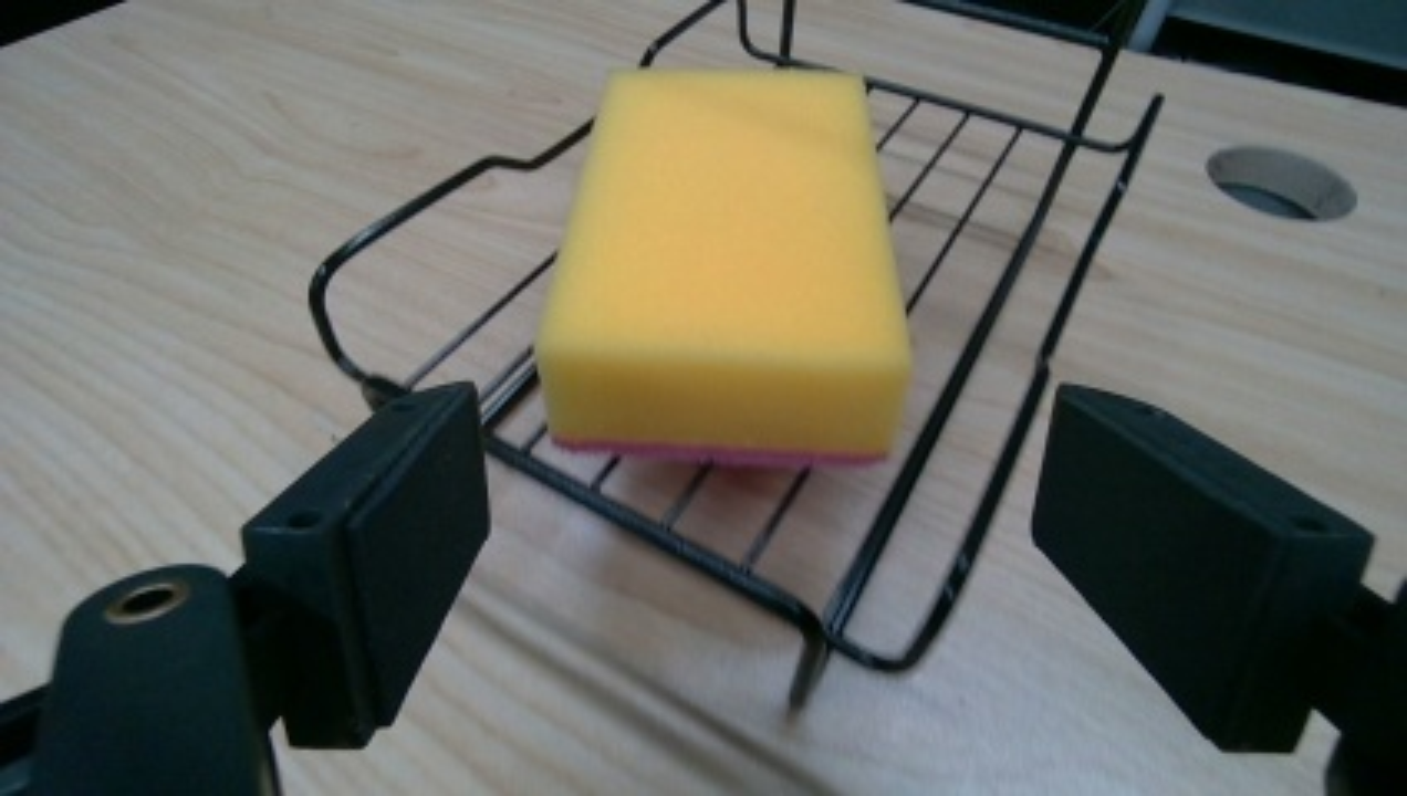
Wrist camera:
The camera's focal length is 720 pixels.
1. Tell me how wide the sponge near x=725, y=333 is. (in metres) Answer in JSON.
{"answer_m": 0.066}
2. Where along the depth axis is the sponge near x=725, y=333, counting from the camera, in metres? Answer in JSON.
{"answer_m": 0.129}
